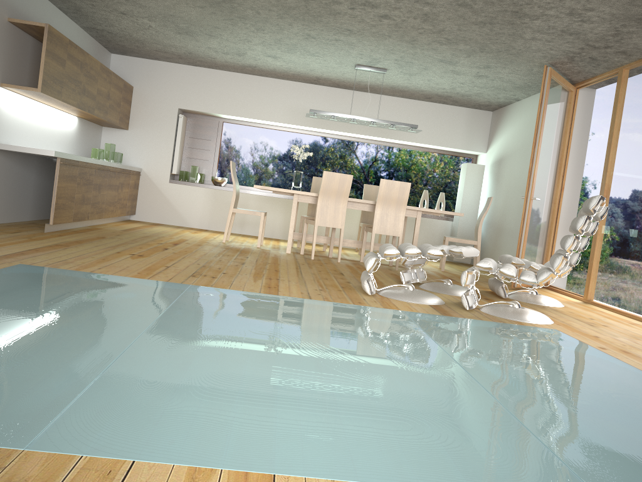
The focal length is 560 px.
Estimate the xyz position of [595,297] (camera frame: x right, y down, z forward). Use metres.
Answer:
(2.79, 0.75, 5.64)

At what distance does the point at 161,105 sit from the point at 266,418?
755 centimetres

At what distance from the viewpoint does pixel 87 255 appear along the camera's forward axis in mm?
4348

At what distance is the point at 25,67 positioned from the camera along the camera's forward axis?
5786 millimetres

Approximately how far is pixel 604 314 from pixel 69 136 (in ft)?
21.3

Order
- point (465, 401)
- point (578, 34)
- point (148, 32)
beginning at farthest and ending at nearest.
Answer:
point (148, 32) → point (578, 34) → point (465, 401)

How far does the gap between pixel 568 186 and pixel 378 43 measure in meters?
2.89

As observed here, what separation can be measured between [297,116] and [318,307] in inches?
220

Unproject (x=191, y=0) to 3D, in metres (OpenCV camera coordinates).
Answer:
(-1.27, -2.20, 5.45)

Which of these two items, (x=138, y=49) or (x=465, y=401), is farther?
(x=138, y=49)

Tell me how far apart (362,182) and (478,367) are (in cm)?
673

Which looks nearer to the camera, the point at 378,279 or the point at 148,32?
the point at 378,279

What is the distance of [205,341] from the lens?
2400 mm

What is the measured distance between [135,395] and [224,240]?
17.3ft

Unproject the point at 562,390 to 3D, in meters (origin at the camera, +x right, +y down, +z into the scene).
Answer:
(1.04, 0.71, 2.39)

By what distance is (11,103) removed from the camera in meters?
5.60

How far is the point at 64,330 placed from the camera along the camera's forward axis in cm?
227

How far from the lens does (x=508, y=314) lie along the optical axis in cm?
408

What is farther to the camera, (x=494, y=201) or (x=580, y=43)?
(x=494, y=201)

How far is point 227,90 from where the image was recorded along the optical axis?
27.9ft

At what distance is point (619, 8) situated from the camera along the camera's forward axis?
4.29 metres

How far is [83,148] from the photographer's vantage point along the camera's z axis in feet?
25.4

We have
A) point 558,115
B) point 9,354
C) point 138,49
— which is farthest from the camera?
point 138,49
